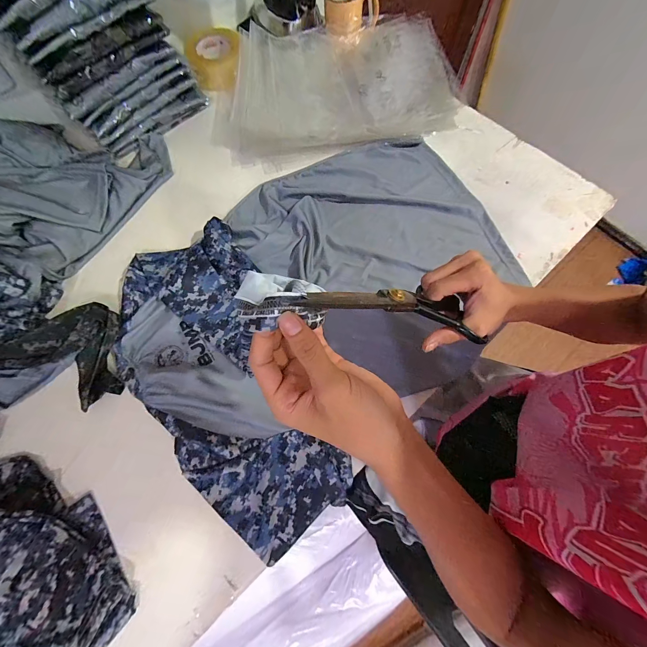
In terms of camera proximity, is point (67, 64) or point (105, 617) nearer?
point (105, 617)

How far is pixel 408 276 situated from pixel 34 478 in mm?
624

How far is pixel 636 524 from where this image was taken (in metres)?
0.200

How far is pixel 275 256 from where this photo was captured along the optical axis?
49.4 cm

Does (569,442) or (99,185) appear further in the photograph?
(99,185)

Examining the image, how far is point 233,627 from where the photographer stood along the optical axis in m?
0.893

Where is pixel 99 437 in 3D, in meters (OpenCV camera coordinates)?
(-0.329, 0.168, 0.412)

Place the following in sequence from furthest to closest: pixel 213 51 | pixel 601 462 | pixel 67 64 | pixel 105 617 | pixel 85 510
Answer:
pixel 213 51, pixel 67 64, pixel 85 510, pixel 105 617, pixel 601 462

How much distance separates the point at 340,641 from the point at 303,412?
4.050 feet

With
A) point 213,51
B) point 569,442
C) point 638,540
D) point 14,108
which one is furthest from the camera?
point 213,51

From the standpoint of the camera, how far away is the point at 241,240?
1.620 feet

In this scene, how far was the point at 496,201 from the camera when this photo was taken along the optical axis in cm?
50.4

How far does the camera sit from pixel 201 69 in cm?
60.4

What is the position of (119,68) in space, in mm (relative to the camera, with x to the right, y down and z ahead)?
(-352, -440, 482)

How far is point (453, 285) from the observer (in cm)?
28.0

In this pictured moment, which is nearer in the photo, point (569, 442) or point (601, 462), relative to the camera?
point (601, 462)

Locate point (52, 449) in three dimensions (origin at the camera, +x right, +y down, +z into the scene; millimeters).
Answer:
(-396, 184, 408)

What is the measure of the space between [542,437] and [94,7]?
0.831 m

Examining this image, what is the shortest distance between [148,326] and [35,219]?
26.1 centimetres

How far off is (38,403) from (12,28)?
20.92 inches

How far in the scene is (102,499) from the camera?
38.3 centimetres

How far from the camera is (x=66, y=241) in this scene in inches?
19.25

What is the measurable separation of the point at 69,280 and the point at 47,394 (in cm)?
19.6
